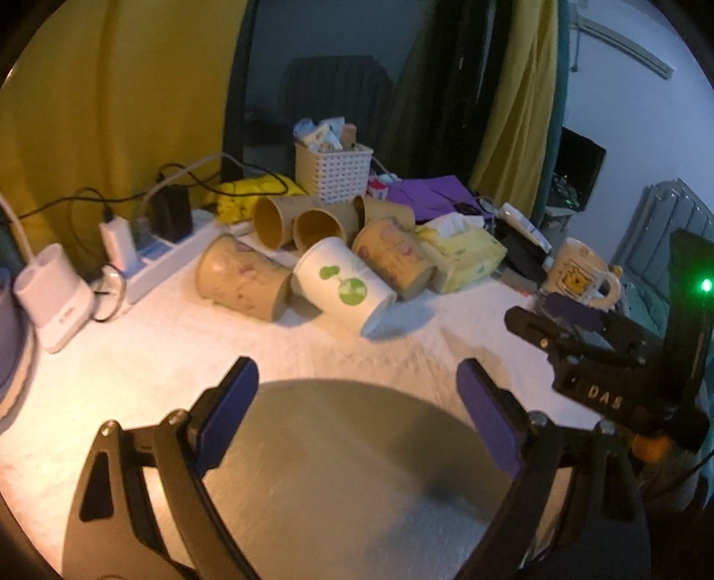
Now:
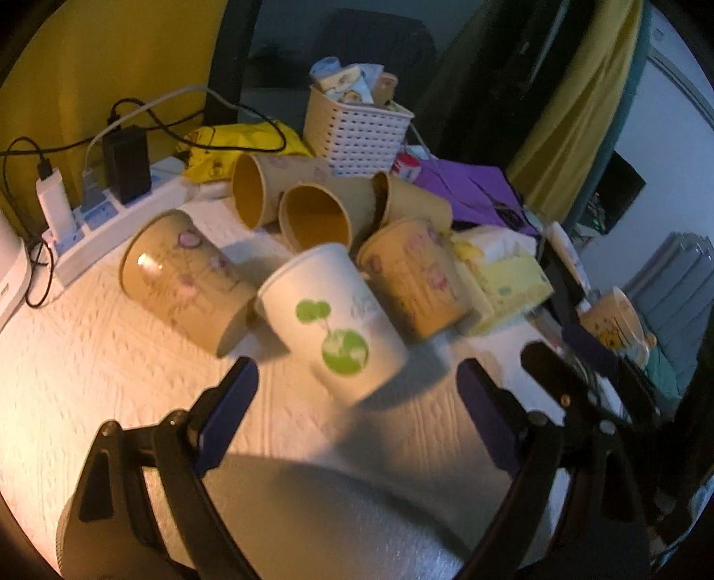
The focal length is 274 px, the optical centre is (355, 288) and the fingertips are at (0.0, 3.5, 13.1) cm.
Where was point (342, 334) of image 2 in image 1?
[349, 281]
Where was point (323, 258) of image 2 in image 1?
[329, 244]
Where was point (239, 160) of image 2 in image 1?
[258, 202]
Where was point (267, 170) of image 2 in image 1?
[281, 205]
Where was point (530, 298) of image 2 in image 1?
[485, 256]
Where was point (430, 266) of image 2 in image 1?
[399, 242]
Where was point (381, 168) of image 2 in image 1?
[357, 194]
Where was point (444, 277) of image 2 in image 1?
[410, 248]
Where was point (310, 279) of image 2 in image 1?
[324, 256]
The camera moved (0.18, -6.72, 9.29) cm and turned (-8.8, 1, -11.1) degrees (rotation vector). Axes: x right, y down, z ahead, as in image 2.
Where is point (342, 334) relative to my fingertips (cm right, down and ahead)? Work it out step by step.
Match in image 1: (349, 281)
Lens distortion: small
Without the rotation = (349, 281) rotated by (8.8, -1, 11.1) degrees = (350, 237)
Parallax in y = 237 − 334 = -97 px
Pixels from centre = 237 − 288 = -51 px
Depth = (focal length × move down − pixels from centre × move ahead) / parallax = (274 × (-6.72) − (-51) × 9.29) / (-97) = (-1841.28 − (-473.79)) / (-97) = -1367.49 / (-97) = 14.1 cm
Right of the camera = (x − centre x) × depth / focal length = (342 − 355) × 14.1 / 274 = -0.7 cm
Down from the camera = (y − centre y) × depth / focal length = (334 − 288) × 14.1 / 274 = 2.4 cm
From the fingertips = (right, down, depth) − fingertips = (-0.7, 2.4, 14.1) − (0.0, 3.5, 13.1) = (-0.7, -1.1, 1.0) cm
Between the fingers? maybe
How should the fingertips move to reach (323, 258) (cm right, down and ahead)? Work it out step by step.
Match in image 1: (329, 244)
Lens distortion: small
Without the rotation = (329, 244) rotated by (8.8, -1, 11.1) degrees = (337, 195)
Parallax in y = 195 − 258 = -63 px
Pixels from centre = 195 − 288 = -93 px
Depth = (focal length × move down − pixels from centre × move ahead) / parallax = (274 × (-6.72) − (-93) × 9.29) / (-63) = (-1841.28 − (-863.97)) / (-63) = -977.31 / (-63) = 15.5 cm
Right of the camera = (x − centre x) × depth / focal length = (323 − 355) × 15.5 / 274 = -1.8 cm
Down from the camera = (y − centre y) × depth / focal length = (258 − 288) × 15.5 / 274 = -1.7 cm
From the fingertips = (right, down, depth) − fingertips = (-1.8, -1.7, 15.5) − (0.0, 3.5, 13.1) = (-1.8, -5.2, 2.4) cm
Between the fingers? no
